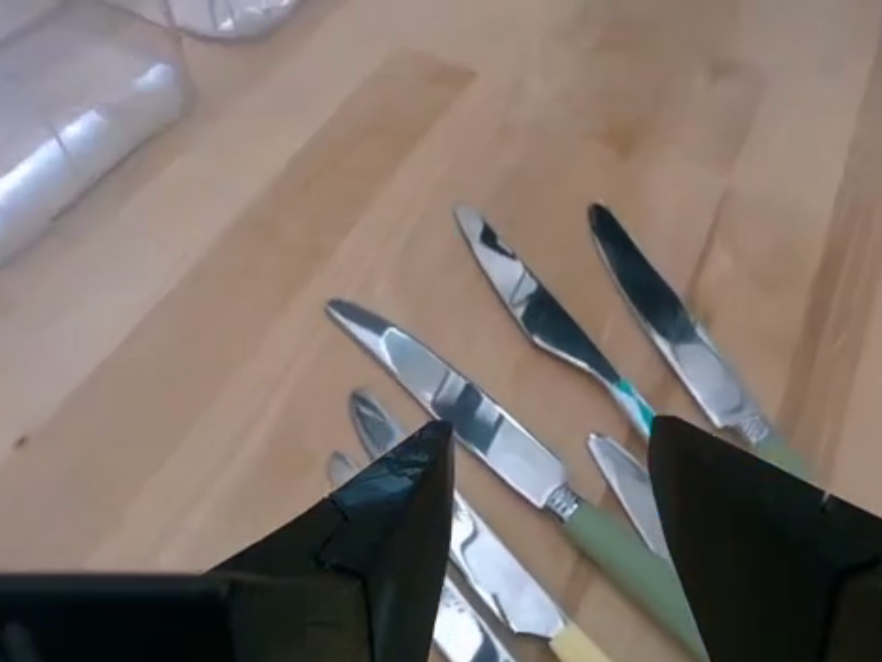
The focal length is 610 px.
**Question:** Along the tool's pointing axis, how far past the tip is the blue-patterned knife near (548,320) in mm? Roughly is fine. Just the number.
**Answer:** 130

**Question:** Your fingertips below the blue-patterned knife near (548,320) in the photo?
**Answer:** yes

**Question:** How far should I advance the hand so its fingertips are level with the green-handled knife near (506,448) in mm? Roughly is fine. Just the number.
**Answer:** 88

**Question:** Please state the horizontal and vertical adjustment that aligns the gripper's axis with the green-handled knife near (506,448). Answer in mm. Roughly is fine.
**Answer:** left 5, down 50

